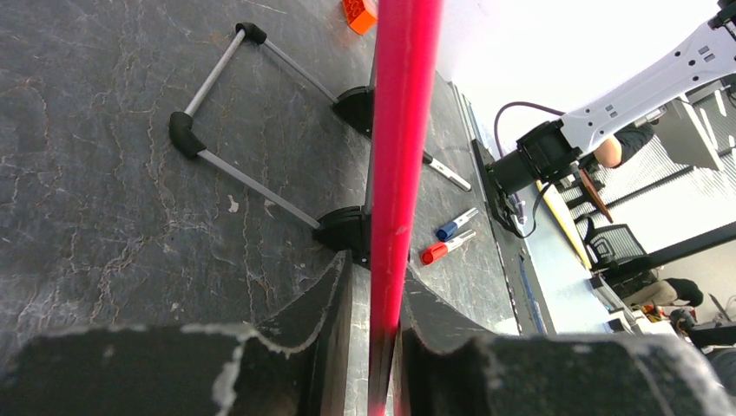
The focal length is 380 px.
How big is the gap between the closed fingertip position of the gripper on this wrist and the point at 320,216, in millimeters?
113

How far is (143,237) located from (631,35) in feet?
3.121

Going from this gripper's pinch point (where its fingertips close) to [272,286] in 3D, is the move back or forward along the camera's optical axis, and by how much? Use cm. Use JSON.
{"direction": "forward", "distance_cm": 4.7}

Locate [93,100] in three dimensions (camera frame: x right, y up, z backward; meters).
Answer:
(-0.129, 0.050, -0.171)

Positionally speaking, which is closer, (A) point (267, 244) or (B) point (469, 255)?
(A) point (267, 244)

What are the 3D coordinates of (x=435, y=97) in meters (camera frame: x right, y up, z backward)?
(0.106, 0.197, -0.654)

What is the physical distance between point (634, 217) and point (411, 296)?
14.535 feet

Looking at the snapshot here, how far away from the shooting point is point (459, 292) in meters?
0.359

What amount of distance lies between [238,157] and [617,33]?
2.820ft

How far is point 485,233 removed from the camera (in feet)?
1.638

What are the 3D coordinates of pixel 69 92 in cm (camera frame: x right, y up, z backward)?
(-13.4, 5.2, -16.4)

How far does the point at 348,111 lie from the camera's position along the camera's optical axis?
34.8 centimetres

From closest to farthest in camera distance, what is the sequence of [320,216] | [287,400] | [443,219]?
[287,400], [320,216], [443,219]

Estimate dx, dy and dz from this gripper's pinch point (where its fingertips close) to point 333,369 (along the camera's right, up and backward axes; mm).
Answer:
(-6, -15, 71)

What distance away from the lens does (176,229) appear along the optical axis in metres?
0.172

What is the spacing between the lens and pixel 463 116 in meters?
0.751

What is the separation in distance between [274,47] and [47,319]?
25.7 centimetres

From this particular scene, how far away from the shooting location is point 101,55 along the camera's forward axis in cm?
18.5

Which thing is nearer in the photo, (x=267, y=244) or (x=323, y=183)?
(x=267, y=244)

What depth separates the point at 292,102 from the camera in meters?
0.297

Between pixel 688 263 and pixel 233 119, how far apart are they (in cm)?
420.2

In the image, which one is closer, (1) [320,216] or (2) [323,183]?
(1) [320,216]

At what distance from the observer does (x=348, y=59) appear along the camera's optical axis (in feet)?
1.417

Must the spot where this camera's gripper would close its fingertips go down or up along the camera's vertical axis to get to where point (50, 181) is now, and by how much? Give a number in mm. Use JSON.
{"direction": "up", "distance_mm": 29}

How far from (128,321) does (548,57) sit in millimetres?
887

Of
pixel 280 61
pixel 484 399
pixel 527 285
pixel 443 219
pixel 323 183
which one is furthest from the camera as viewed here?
pixel 527 285

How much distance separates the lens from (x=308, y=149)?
284 millimetres
